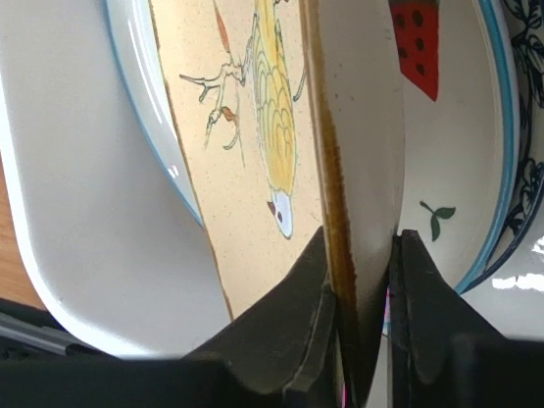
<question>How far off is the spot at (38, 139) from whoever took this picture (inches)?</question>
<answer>around 11.4 in</answer>
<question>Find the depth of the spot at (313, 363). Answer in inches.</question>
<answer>around 2.9 in</answer>
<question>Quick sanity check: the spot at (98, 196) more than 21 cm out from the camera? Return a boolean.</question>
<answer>true</answer>
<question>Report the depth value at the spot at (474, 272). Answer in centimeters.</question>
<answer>around 19.0 cm</answer>
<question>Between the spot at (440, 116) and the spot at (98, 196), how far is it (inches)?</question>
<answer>around 7.1 in</answer>
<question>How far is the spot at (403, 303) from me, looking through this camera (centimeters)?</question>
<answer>around 9.4 cm</answer>
